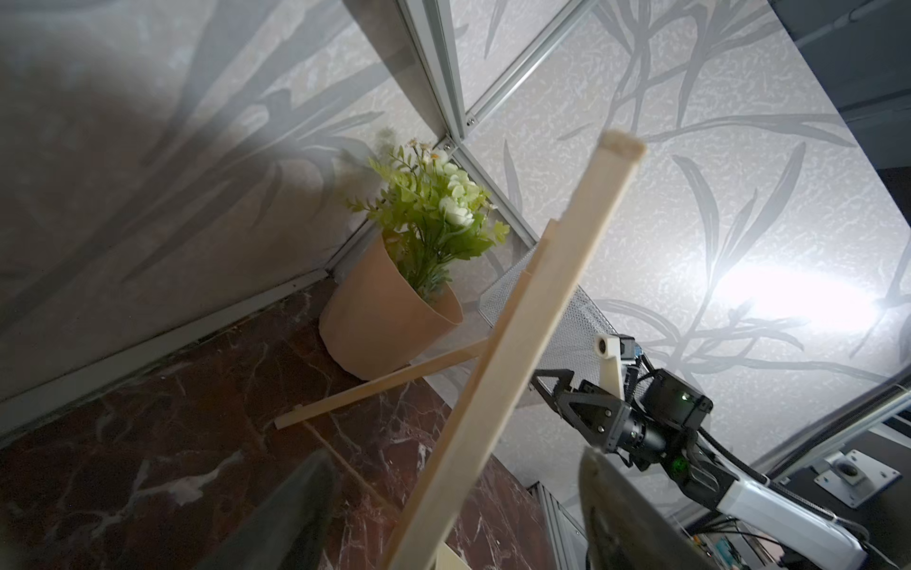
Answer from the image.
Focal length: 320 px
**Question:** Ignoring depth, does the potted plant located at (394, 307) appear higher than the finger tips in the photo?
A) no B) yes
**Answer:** B)

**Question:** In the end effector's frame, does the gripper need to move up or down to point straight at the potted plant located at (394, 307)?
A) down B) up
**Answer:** A)

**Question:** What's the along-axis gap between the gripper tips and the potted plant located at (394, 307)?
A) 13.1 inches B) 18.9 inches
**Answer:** A)

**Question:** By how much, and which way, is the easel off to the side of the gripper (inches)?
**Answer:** right by 0.4 inches

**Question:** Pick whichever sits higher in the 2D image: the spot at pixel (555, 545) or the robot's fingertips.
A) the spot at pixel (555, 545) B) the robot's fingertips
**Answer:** B)

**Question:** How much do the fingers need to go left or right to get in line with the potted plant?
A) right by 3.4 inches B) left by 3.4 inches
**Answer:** B)

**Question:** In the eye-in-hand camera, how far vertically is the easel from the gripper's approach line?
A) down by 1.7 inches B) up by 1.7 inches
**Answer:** B)

